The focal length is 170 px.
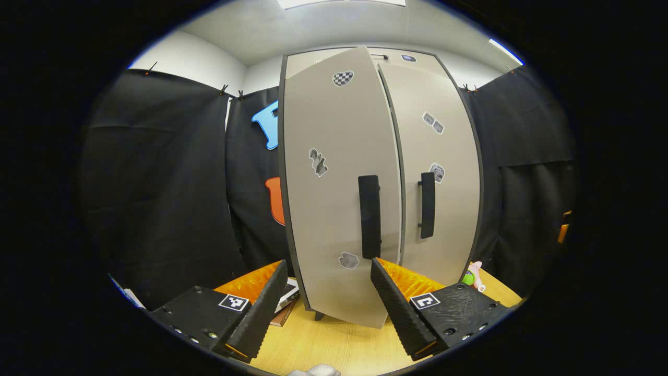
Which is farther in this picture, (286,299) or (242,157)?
(242,157)

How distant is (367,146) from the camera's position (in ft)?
0.929

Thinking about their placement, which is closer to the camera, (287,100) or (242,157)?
(287,100)

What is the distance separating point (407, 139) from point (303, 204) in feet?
0.822

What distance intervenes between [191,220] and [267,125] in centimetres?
70.9

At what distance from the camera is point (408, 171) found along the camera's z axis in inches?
10.78

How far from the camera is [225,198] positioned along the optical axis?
776 mm

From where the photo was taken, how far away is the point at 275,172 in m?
0.856

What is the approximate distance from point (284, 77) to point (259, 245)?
913mm

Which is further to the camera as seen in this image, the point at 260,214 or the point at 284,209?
the point at 260,214

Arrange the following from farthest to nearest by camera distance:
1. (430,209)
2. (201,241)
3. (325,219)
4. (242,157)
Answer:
1. (242,157)
2. (201,241)
3. (325,219)
4. (430,209)

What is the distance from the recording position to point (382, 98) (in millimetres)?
265

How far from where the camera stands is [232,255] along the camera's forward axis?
2.456ft

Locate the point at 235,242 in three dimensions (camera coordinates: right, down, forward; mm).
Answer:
(-547, 332, 784)

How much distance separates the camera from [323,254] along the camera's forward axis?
0.334m

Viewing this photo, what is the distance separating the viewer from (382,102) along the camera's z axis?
266 mm

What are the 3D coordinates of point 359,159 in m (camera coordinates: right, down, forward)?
(0.048, -0.062, 0.290)

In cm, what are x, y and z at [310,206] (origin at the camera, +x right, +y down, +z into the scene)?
(-4.4, 3.8, 33.3)

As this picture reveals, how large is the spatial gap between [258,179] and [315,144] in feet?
2.121

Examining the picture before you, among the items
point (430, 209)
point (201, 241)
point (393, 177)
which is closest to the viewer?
point (430, 209)

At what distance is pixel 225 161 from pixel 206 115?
343 millimetres

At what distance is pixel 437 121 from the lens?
0.269m

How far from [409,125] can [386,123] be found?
0.163 ft
